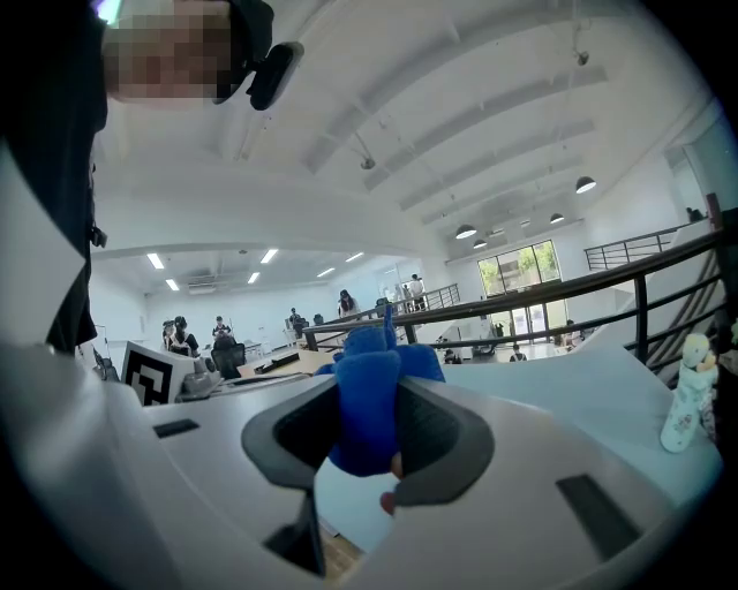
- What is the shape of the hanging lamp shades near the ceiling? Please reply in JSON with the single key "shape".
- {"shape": "dome"}
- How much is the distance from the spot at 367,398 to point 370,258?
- 6.08 meters
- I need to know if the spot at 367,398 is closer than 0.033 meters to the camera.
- Nope
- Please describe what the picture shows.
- A fisheye view shows a gripper with dark jaws around a soft-looking blue object above a light-coloured table, in a bright, white-walled interior with railings and several people in the background.
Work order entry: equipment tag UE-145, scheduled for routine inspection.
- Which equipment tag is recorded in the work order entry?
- UE-145
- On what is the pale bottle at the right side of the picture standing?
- On the light blue table
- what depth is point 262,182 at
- 2.03 meters
